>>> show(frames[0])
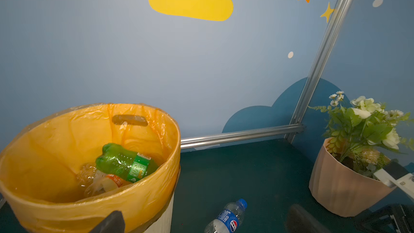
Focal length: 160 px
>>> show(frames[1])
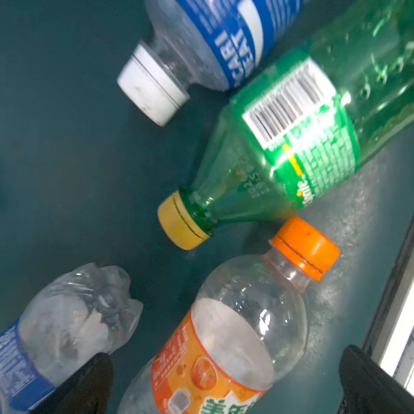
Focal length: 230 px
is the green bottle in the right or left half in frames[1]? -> Right
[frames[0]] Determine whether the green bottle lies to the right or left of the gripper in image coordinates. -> Left
